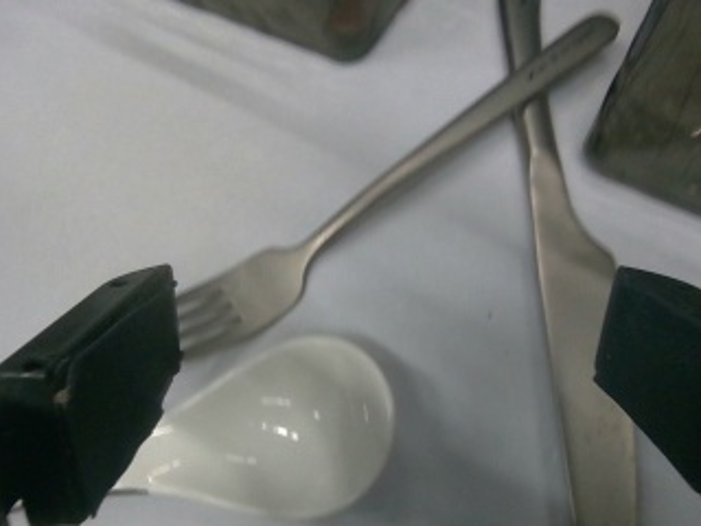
Which is at less depth: the spot at <550, 79> or the spot at <12, 456>? Reply in plain English. Comparing the spot at <550, 79> and the spot at <12, 456>, the smaller distance from the camera belongs to the spot at <12, 456>.
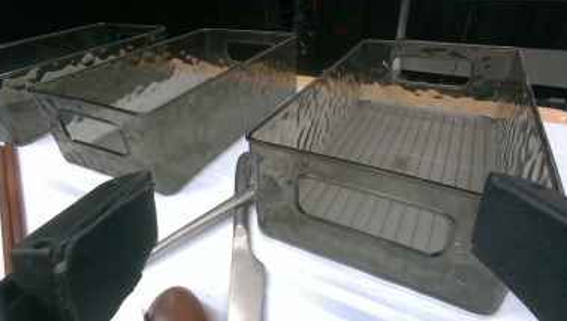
Which is at less depth: the spot at <560, 169> or the spot at <383, 61>? Reply in plain English. Comparing the spot at <560, 169> and the spot at <383, 61>, the smaller distance from the camera belongs to the spot at <560, 169>.
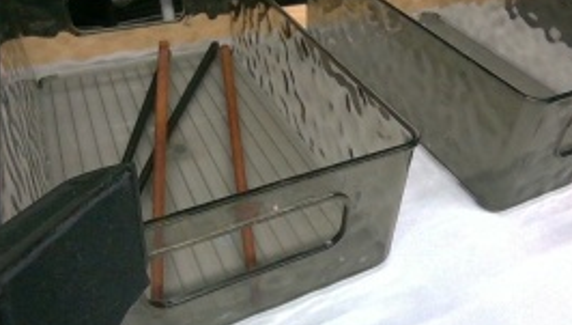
Which is at less depth: the spot at <360, 308> or the spot at <181, 20>? Reply in plain English. Comparing the spot at <360, 308> and the spot at <181, 20>, the smaller distance from the camera belongs to the spot at <360, 308>.
